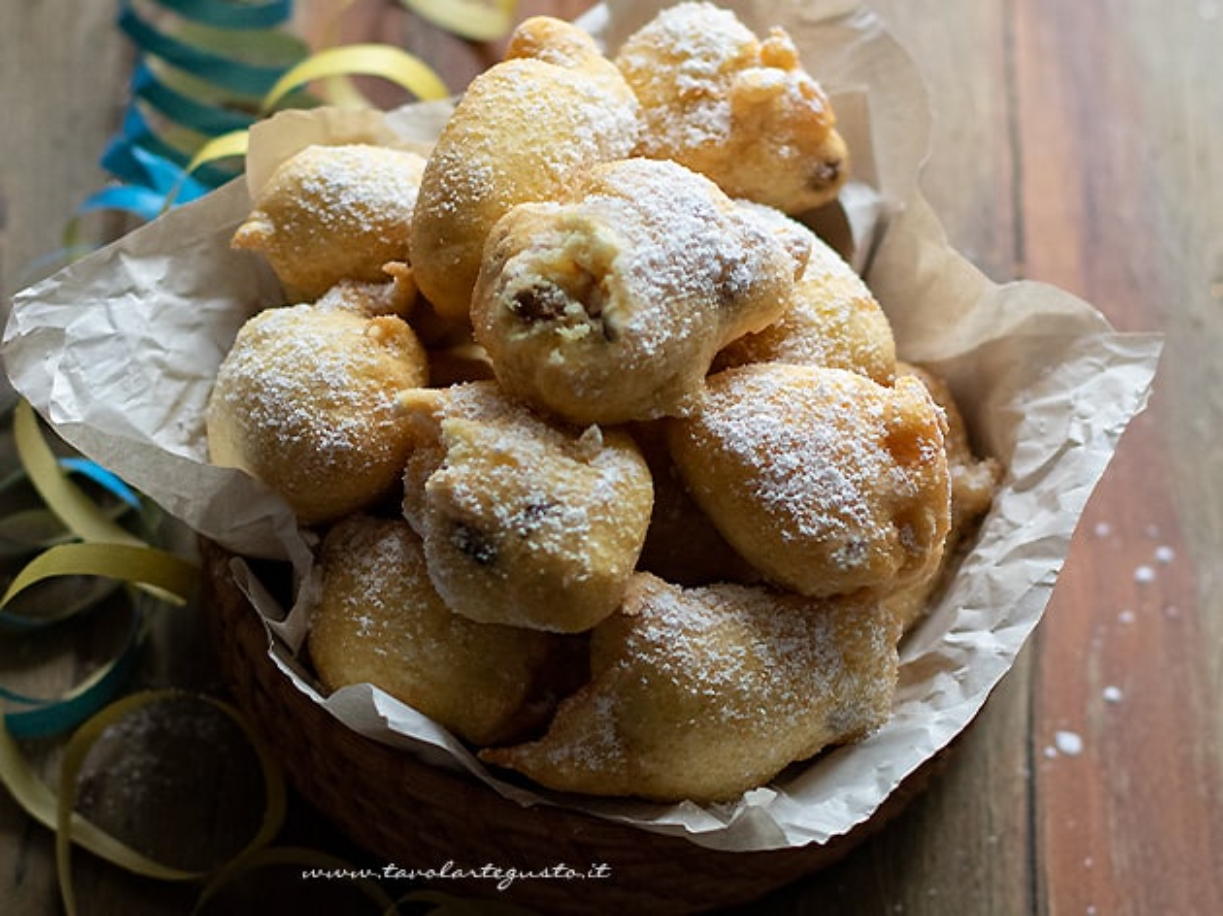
Can you estimate how long the fried dough ball at (715,693) is?
Answer:
6.3 centimetres
How far from the camera would you say the fried dough ball at (715,693) is?
Answer:
33.2 centimetres
